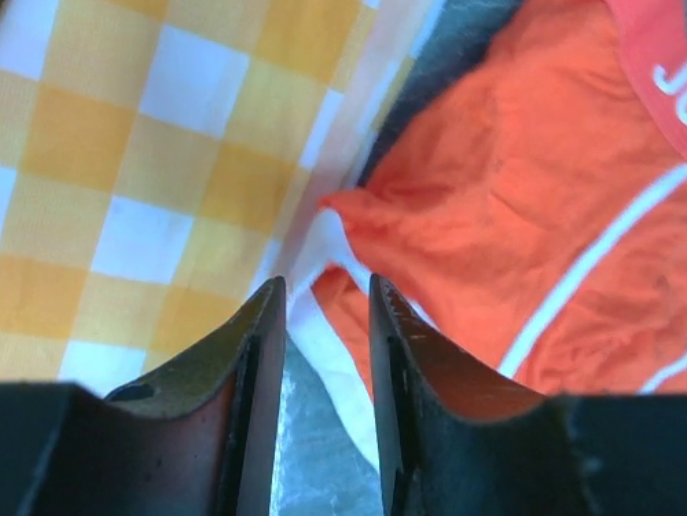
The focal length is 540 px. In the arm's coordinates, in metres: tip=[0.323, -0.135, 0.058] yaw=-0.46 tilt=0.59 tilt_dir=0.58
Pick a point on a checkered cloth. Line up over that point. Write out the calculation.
Checkered cloth: pixel (197, 51)
Spot straight below the gripper: (291, 236)
Offset right in the picture ~ -0.026 m
Offset up in the picture ~ 0.061 m
Picture right, in the arm's axes = (cos(yaw), sin(yaw)) = (cos(-0.46), sin(-0.46)) = (0.896, -0.444)
Picture up, in the arm's axes = (-sin(yaw), cos(yaw)) = (0.444, 0.896)
Move = offset right * picture right + offset up * picture up = -0.026 * (0.896, -0.444) + 0.061 * (0.444, 0.896) = (0.004, 0.066) m
New position = tip + move = (0.323, -0.135) + (0.004, 0.066) = (0.327, -0.069) m
Distance to move = sqrt(0.004**2 + 0.066**2) = 0.066 m
Lined up before the move (within 0.02 m)? 0.066 >= 0.02, so no
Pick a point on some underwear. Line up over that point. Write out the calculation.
Underwear: pixel (564, 213)
Spot straight below the gripper: (291, 236)
Offset right in the picture ~ 0.120 m
Offset up in the picture ~ -0.010 m, ignoring height (the point only appears above the landing spot because of the viewpoint)
Picture right, in the arm's axes = (cos(yaw), sin(yaw)) = (cos(-0.46), sin(-0.46)) = (0.896, -0.444)
Picture up, in the arm's axes = (-sin(yaw), cos(yaw)) = (0.444, 0.896)
Move = offset right * picture right + offset up * picture up = 0.120 * (0.896, -0.444) + (-0.010) * (0.444, 0.896) = (0.103, -0.062) m
New position = tip + move = (0.323, -0.135) + (0.103, -0.062) = (0.426, -0.197) m
Distance to move = sqrt(0.103**2 + (-0.062)**2) = 0.120 m
Lined up before the move (within 0.02 m)? 0.120 >= 0.02, so no
